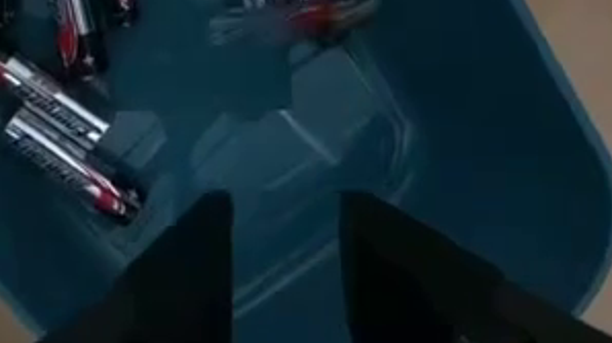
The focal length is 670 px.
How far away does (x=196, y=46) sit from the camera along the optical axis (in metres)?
0.210

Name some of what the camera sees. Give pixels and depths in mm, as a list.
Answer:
- teal bin [518, 124]: 180 mm

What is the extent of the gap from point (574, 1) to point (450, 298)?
0.197 metres

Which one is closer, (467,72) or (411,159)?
(467,72)

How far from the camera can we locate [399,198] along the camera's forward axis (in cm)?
23.9

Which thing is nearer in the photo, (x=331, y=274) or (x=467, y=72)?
(x=467, y=72)

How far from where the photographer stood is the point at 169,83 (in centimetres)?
21.1

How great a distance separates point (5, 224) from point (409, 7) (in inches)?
5.12

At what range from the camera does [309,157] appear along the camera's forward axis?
0.229 meters

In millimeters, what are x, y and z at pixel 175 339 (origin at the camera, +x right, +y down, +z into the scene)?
(-12, 16, 62)

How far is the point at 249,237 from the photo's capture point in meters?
0.230

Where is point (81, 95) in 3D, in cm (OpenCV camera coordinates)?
(-7.0, -2.3, 19.9)

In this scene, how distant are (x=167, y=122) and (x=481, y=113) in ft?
0.315

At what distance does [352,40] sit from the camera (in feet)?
0.724

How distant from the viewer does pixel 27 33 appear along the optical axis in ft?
0.634

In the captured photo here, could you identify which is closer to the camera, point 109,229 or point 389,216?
point 389,216

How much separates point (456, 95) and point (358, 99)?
39 mm

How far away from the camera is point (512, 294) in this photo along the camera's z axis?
0.245 feet
